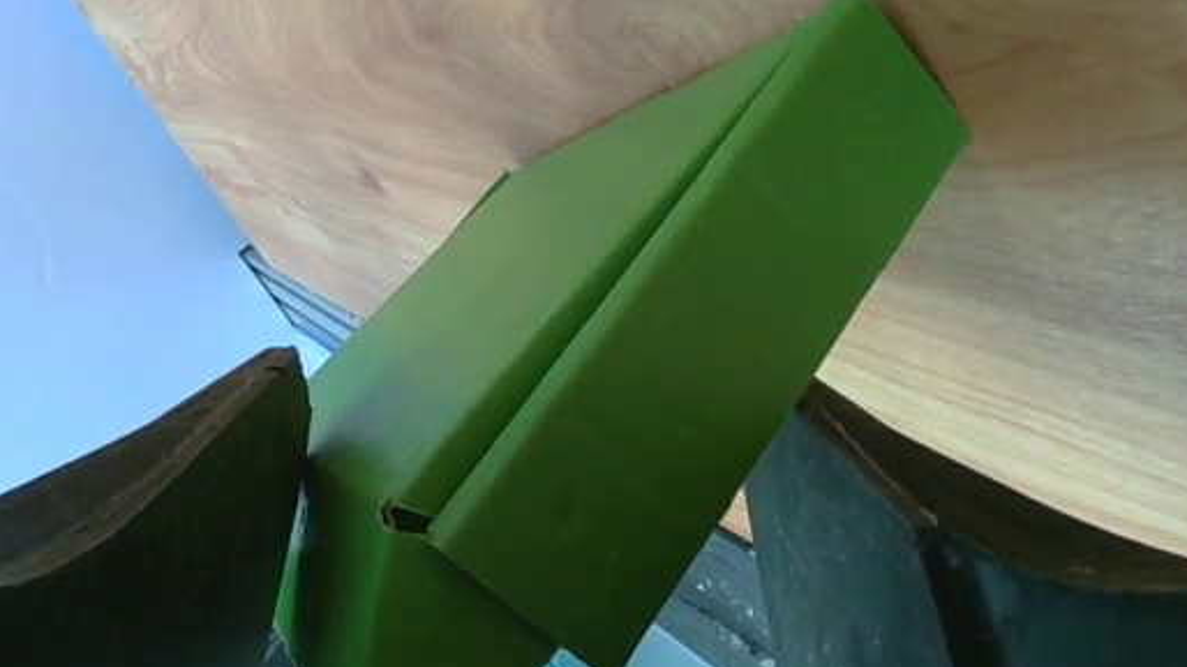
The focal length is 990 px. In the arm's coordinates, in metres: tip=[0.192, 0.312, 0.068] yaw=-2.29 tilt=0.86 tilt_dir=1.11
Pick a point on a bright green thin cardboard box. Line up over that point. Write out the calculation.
Bright green thin cardboard box: at (555, 400)
Where the gripper would land: (734, 161)
Gap right in the image ≈ 0.022 m, ignoring height (the point only appears left of the landing spot because of the viewpoint)
Gap up in the image ≈ 0.040 m, ignoring height (the point only appears below the landing spot because of the viewpoint)
Image right, in the arm's axes = (cos(yaw), sin(yaw)) = (cos(-2.29), sin(-2.29)) = (-0.659, -0.752)
Image up, in the arm's axes = (-sin(yaw), cos(yaw)) = (0.752, -0.659)
Move = gap right · image right + gap up · image up = 0.022 · (-0.659, -0.752) + 0.040 · (0.752, -0.659) = (0.016, -0.043) m
Goal = tip + move = (0.192, 0.312) + (0.016, -0.043) = (0.208, 0.269) m
Length of the move = √(0.016² + (-0.043)²) = 0.046 m
Lined up already (within 0.02 m)? 0.046 ≥ 0.02, so no
